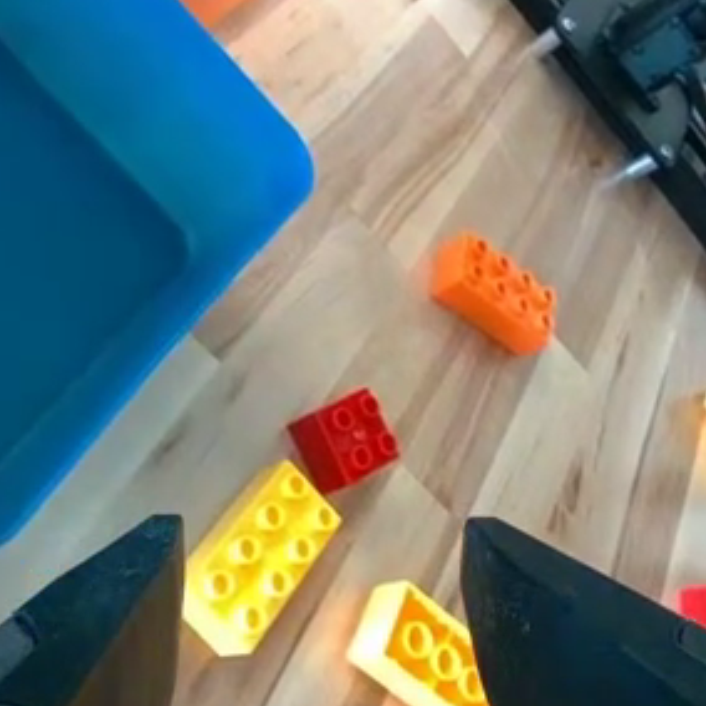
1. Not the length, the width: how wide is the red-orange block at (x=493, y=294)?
Side to side, the width of the red-orange block at (x=493, y=294) is about 0.035 meters.
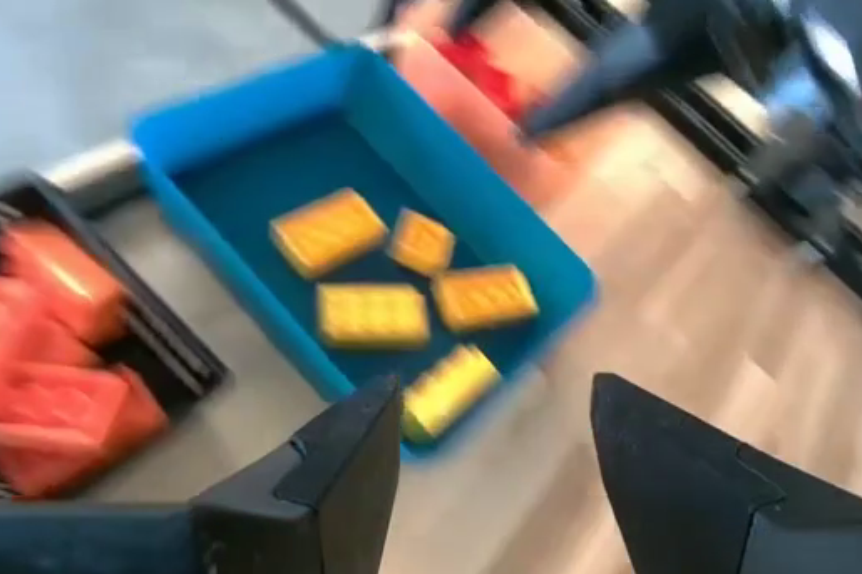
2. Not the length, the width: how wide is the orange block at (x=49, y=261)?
Side to side, the width of the orange block at (x=49, y=261) is about 0.029 meters.
